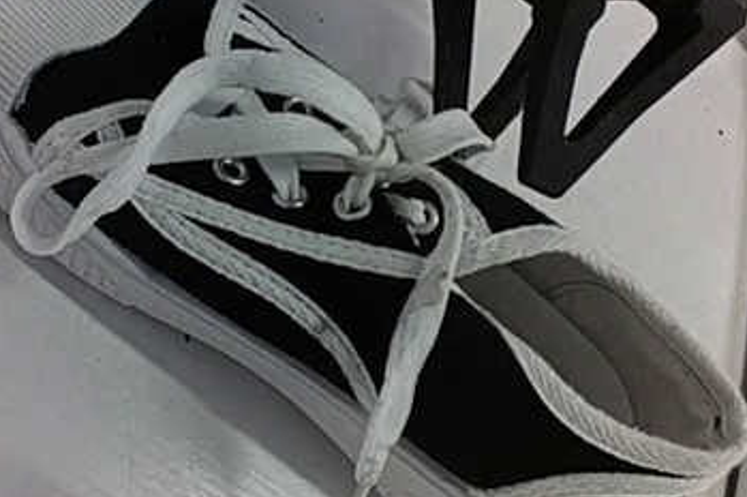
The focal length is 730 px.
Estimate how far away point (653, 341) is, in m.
0.174
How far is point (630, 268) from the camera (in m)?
0.284
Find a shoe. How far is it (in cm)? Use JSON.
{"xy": [165, 148], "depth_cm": 15.9}
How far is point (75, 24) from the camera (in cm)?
17.9
